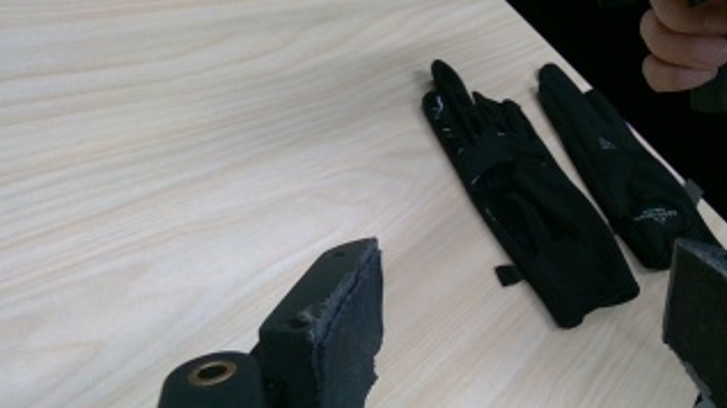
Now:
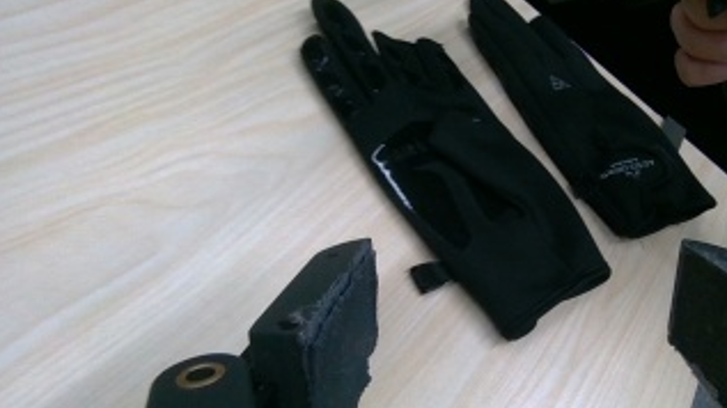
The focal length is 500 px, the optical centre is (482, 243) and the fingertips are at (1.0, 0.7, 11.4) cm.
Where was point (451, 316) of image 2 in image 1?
[523, 305]
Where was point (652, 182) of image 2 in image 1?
[675, 228]
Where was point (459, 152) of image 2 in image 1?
[532, 187]
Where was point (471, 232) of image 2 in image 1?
[539, 247]
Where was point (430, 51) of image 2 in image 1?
[512, 110]
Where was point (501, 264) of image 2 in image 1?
[560, 272]
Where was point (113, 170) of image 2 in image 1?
[305, 173]
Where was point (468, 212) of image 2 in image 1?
[538, 232]
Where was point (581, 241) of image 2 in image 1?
[618, 264]
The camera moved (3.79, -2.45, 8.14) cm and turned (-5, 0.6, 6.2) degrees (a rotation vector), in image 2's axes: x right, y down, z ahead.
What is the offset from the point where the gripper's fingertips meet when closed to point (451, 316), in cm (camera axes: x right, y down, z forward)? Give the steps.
Same point in image 1: (523, 305)
Lens distortion: small
Without the rotation = (523, 305) rotated by (5, -0.6, -6.2) degrees = (522, 257)
Disparity in x = 522 - 451 = 71 px
Pixels from centre = 522 - 482 = 40 px
Depth = (focal length · move right - pixels from centre · move ahead) / disparity = (500 · 3.79 - 40 · 8.14) / 71 = (1895 - 325.6) / 71 = 1569.4 / 71 = 22.1 cm
Right of the camera = (x - centre x) · depth / focal length = (451 - 482) · 22.1 / 500 = -1.4 cm
Down from the camera = (y - centre y) · depth / focal length = (316 - 243) · 22.1 / 500 = 3.2 cm
From the fingertips = (right, down, depth) - fingertips = (-1.4, 3.2, 22.1) - (1.0, 0.7, 11.4) = (-2.4, 2.5, 10.7) cm
Between the fingers? no
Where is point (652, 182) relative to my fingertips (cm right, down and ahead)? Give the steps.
Same point in image 1: (675, 228)
Lens distortion: small
Without the rotation = (675, 228) rotated by (5, -0.6, -6.2) degrees = (665, 164)
Disparity in y = 164 - 182 = -18 px
Pixels from centre = 164 - 243 = -79 px
Depth = (focal length · move down - pixels from centre · move ahead) / disparity = (500 · (-2.45) - (-79) · 8.14) / (-18) = (-1225 - (-643.06)) / (-18) = -581.94 / (-18) = 32.3 cm
Right of the camera = (x - centre x) · depth / focal length = (652 - 482) · 32.3 / 500 = 11.0 cm
Down from the camera = (y - centre y) · depth / focal length = (182 - 243) · 32.3 / 500 = -3.9 cm
From the fingertips = (right, down, depth) - fingertips = (11.0, -3.9, 32.3) - (1.0, 0.7, 11.4) = (10.0, -4.6, 20.9) cm
Between the fingers? no
